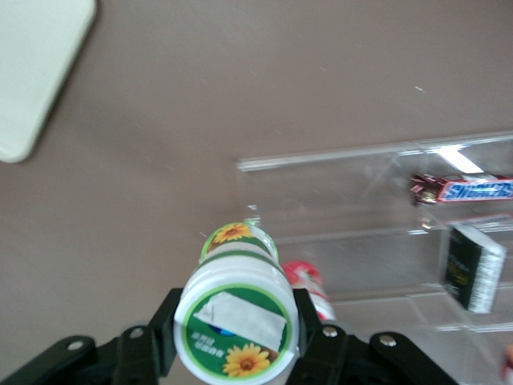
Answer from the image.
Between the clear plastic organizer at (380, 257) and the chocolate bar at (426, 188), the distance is 4.9 inches.
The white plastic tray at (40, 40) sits 15.1 inches from the camera.
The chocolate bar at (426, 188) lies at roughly 14.8 inches from the camera.
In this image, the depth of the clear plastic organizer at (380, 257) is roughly 17.6 inches.
